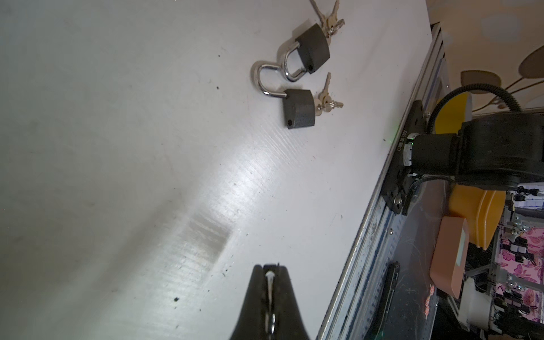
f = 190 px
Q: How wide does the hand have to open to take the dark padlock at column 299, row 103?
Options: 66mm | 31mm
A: 31mm
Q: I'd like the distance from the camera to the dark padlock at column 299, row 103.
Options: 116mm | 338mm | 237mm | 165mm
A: 165mm
